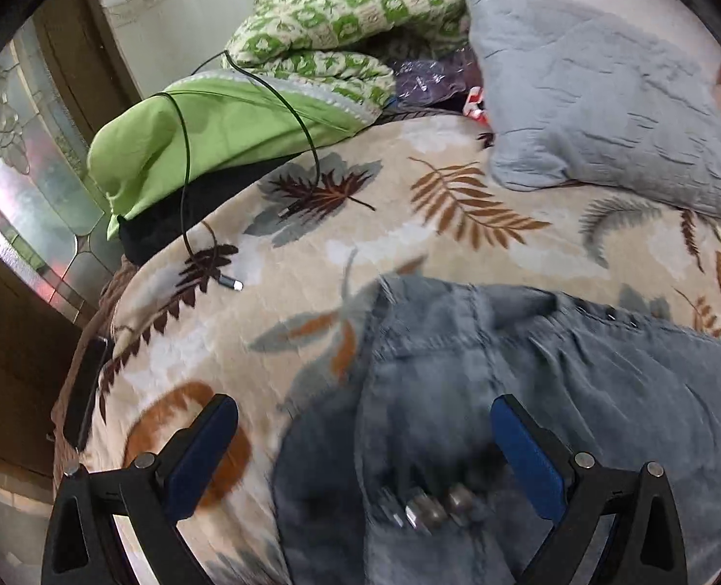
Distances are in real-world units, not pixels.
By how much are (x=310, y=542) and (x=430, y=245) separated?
0.810 ft

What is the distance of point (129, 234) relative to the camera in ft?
0.967

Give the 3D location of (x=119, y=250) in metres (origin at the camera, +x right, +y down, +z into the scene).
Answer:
(-0.649, -0.127, 0.609)

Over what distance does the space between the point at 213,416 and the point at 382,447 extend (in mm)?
71

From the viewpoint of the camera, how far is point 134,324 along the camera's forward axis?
248 mm

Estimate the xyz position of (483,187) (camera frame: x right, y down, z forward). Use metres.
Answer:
(0.141, -0.123, 0.309)

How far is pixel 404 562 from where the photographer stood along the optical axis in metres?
0.098

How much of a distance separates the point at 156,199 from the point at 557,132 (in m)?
0.489

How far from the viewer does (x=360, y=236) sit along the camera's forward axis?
11.24 inches

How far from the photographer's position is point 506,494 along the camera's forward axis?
107mm

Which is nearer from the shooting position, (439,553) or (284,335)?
(439,553)

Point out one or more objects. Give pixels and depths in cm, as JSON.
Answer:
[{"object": "grey pants", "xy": [594, 394], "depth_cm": 11.8}, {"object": "leaf-patterned blanket", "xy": [411, 229], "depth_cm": 27.8}]

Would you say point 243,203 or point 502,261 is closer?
point 502,261

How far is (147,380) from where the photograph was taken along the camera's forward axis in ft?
0.707

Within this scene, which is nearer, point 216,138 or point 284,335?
point 284,335

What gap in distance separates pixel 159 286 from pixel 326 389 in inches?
8.28

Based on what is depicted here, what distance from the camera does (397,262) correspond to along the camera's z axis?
0.845 ft

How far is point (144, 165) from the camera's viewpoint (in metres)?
0.275
